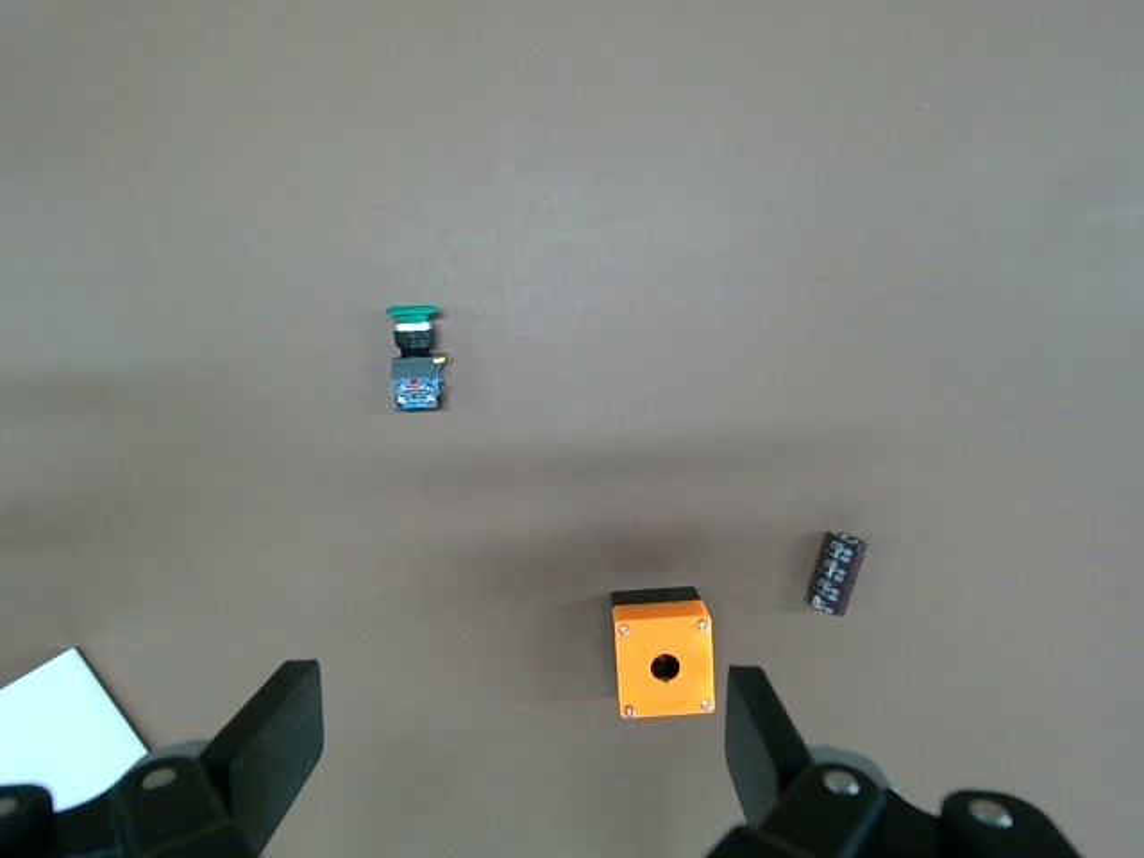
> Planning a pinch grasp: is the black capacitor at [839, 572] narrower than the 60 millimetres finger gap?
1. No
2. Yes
2.
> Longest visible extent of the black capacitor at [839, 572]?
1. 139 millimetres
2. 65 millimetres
2.
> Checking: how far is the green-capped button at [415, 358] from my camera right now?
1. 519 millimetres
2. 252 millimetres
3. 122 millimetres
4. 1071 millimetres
1.
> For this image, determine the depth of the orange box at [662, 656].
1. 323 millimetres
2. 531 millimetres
2.
